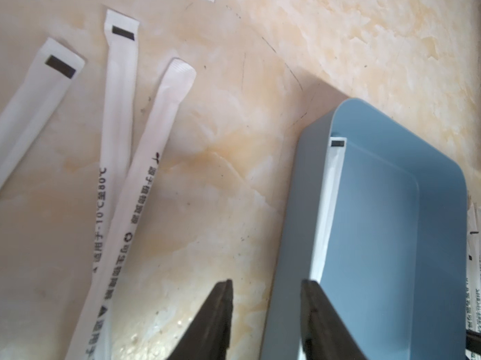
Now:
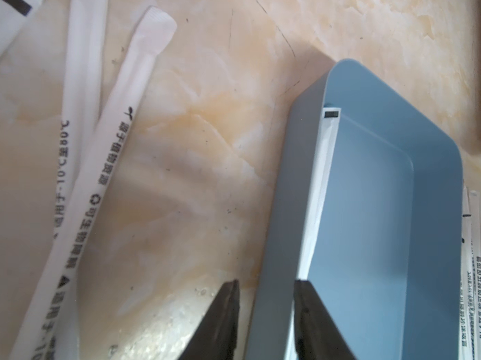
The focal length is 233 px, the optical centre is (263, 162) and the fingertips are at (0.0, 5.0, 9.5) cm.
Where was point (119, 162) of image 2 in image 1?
[148, 202]
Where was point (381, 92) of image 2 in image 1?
[384, 124]
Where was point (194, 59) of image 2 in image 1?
[211, 101]
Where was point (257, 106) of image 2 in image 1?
[268, 139]
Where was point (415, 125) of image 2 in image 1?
[418, 150]
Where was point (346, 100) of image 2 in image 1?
[352, 130]
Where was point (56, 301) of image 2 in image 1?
[96, 329]
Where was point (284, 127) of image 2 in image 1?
[293, 157]
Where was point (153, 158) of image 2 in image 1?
[175, 194]
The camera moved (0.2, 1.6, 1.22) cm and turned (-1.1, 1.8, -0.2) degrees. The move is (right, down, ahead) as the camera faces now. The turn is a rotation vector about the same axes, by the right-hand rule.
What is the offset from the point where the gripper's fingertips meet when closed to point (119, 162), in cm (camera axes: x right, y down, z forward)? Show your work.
Same point in image 1: (148, 202)
Lens distortion: small, but non-square pixels can throw off triangulation
Depth by eye: about 10.7 cm
Right of the camera = (x - centre x) * depth / focal length = (119 - 263) * 10.7 / 233 = -6.6 cm
Down from the camera = (y - centre y) * depth / focal length = (162 - 162) * 10.7 / 233 = 0.0 cm
From the fingertips = (right, down, depth) - fingertips = (-6.6, 0.0, 10.7) - (0.0, 5.0, 9.5) = (-6.6, -5.0, 1.2) cm
Between the fingers? no
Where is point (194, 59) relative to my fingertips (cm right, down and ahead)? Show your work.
Same point in image 1: (211, 101)
Lens distortion: small
With the camera's turn undone = (211, 101) rotated by (1.1, -1.8, 0.2) degrees = (203, 96)
Disparity in y = 96 - 59 = 37 px
Pixels from centre = 96 - 162 = -66 px
Depth = (focal length * move down - pixels from centre * move ahead) / disparity = (233 * 1.6 - (-66) * 1.22) / 37 = (372.8 - (-80.52)) / 37 = 453.32 / 37 = 12.3 cm
Right of the camera: about -3.7 cm
Down from the camera: about -5.1 cm
From the fingertips = (right, down, depth) - fingertips = (-3.7, -5.1, 12.3) - (0.0, 5.0, 9.5) = (-3.7, -10.1, 2.8) cm
Between the fingers? no
